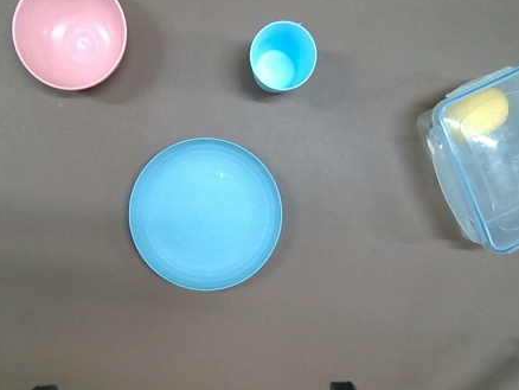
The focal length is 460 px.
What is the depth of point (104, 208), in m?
0.618
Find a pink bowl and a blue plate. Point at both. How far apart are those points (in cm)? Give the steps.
Pink bowl: pixel (70, 21), depth ≈ 57.6 cm
Blue plate: pixel (204, 203), depth ≈ 61.6 cm
Gap across the image ≈ 28.3 cm
Depth gap = 61.6 − 57.6 = 4.0 cm
Distance = √(gap across the image² + depth gap²) = √(28.3² + 4.0²) = 28.6 cm
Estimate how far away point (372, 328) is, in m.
0.642
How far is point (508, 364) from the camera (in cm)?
65.1
